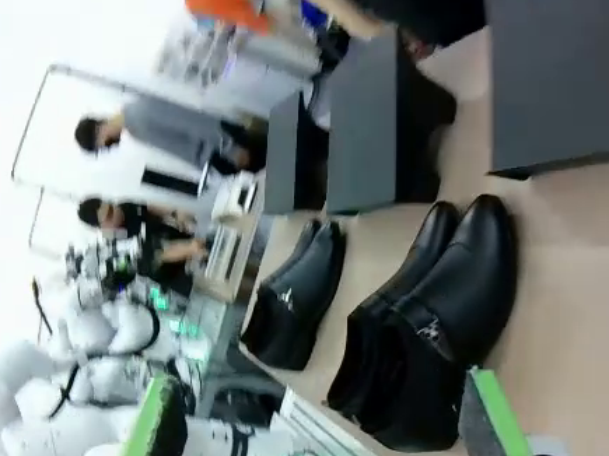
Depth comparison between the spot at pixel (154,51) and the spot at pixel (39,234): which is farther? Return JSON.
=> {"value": "spot at pixel (154,51)"}
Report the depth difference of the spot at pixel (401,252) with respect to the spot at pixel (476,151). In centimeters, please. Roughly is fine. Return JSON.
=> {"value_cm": 9}
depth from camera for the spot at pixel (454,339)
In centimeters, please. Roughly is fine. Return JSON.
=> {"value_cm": 45}
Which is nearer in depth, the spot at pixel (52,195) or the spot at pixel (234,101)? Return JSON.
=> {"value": "spot at pixel (52,195)"}
